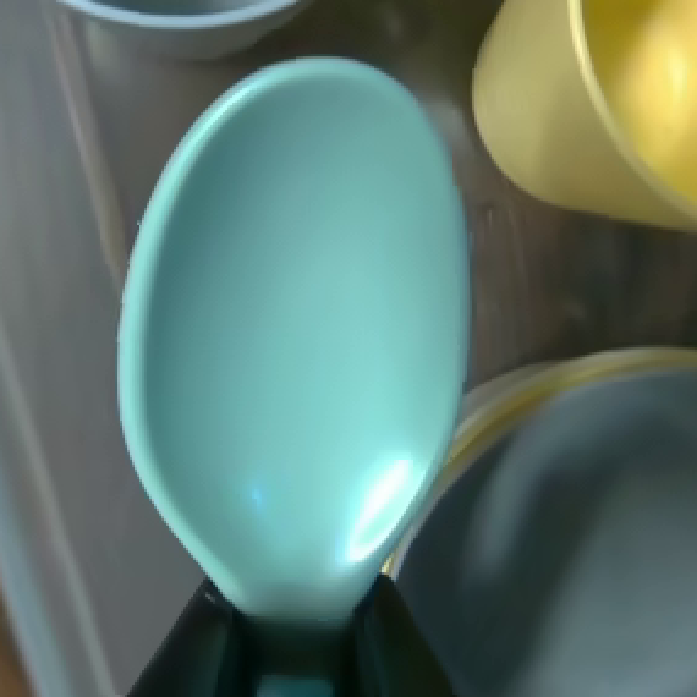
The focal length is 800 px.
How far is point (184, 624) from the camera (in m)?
0.082
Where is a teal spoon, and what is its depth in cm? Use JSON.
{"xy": [297, 412], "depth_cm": 7.8}
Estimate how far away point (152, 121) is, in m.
0.199
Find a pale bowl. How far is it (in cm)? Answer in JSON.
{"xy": [688, 573], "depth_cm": 19.5}
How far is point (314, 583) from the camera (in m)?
0.078
